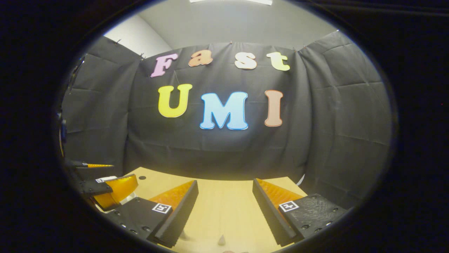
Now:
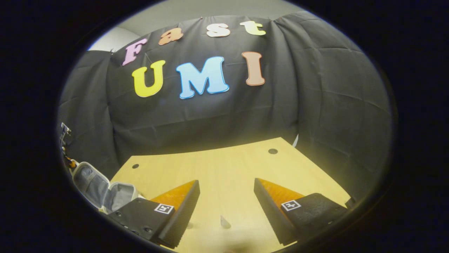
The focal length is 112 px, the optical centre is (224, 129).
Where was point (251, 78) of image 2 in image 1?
[270, 119]
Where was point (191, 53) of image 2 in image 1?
[217, 83]
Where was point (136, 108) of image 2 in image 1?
[155, 125]
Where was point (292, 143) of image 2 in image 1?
[296, 182]
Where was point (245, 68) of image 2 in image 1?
[265, 107]
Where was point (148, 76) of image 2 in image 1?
[173, 96]
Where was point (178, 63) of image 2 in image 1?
[204, 90]
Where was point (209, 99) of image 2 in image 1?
[227, 134]
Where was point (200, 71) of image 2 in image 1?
[223, 104]
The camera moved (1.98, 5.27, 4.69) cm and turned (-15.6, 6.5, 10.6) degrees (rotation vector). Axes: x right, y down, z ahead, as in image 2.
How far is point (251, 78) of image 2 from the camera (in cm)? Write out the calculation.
Match in image 1: (270, 119)
Lens distortion: too large to triangulate
Depth by eye ≈ 68.3 cm
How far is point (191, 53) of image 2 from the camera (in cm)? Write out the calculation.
Match in image 1: (217, 83)
Lens distortion: too large to triangulate
Depth by eye ≈ 62.6 cm
